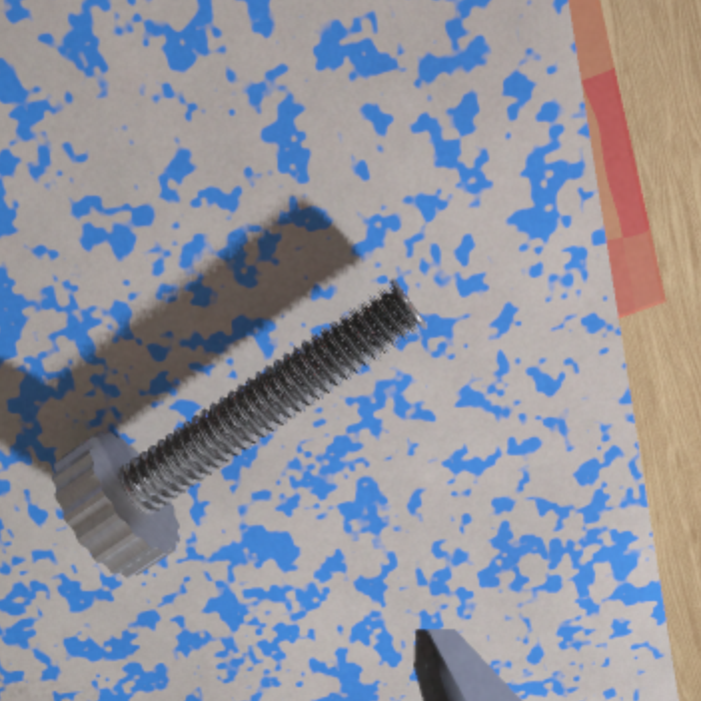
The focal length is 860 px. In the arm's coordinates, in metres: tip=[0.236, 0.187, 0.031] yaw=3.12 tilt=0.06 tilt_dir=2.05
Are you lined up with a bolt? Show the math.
Bolt: at (138, 490)
Going straight down, the gripper lands at: (215, 348)
Offset right in the picture ≈ -0.019 m
Offset up in the picture ≈ -0.029 m
Picture right, in the arm's axes = (cos(yaw), sin(yaw)) = (cos(3.12), sin(3.12)) = (-1.000, 0.022)
Picture up, in the arm's axes = (-sin(yaw), cos(yaw)) = (-0.022, -1.000)
Move = offset right × picture right + offset up × picture up = -0.019 × (-1.000, 0.022) + (-0.029) × (-0.022, -1.000) = (0.020, 0.029) m
Goal = tip + move = (0.236, 0.187) + (0.020, 0.029) = (0.256, 0.216) m
Length of the move = √(0.020² + 0.029²) = 0.035 m
Lined up (within 0.02 m)? 0.035 ≥ 0.02, so no
